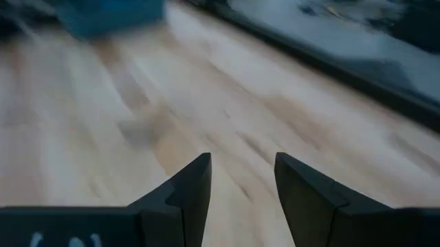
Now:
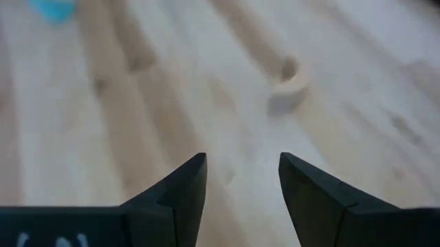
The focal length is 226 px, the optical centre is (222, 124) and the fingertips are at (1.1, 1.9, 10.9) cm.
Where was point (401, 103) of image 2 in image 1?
[254, 126]
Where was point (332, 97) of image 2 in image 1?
[189, 124]
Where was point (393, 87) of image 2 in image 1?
[248, 114]
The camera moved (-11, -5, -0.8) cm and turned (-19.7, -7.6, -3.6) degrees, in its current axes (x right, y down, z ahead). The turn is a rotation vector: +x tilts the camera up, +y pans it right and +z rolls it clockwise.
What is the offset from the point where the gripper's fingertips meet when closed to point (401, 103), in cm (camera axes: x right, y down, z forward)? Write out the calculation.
Match in image 1: (254, 126)
Lens distortion: small
Without the rotation = (254, 126) rotated by (19.7, 7.6, 3.6) degrees = (291, 47)
Shift in x = 291 − 401 = -110 px
Pixels from centre = 291 − 222 = 69 px
Depth = (focal length × move right − pixels from centre × move ahead) / shift = (226 × (-11) − 69 × (-0.8)) / (-110) = (-2486 − (-55.2)) / (-110) = -2430.8 / (-110) = 22.1 cm
Right of the camera ≈ 17.8 cm
Down from the camera ≈ -2.1 cm
From the fingertips = (right, down, depth) − fingertips = (17.8, -2.1, 22.1) − (1.1, 1.9, 10.9) = (16.7, -4.0, 11.2) cm
Would closing now pinch that exact spot? no
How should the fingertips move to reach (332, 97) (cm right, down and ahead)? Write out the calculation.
Match in image 1: (189, 124)
Lens distortion: small
Without the rotation = (189, 124) rotated by (19.7, 7.6, 3.6) degrees = (221, 42)
Shift in x = 221 − 332 = -111 px
Pixels from centre = 221 − 222 = -1 px
Depth = (focal length × move right − pixels from centre × move ahead) / shift = (226 × (-11) − (-1) × (-0.8)) / (-111) = (-2486 − 0.8) / (-111) = -2486.8 / (-111) = 22.4 cm
Right of the camera ≈ 11.0 cm
Down from the camera ≈ -2.8 cm
From the fingertips = (right, down, depth) − fingertips = (11.0, -2.8, 22.4) − (1.1, 1.9, 10.9) = (9.9, -4.7, 11.5) cm
Would closing now pinch that exact spot? no
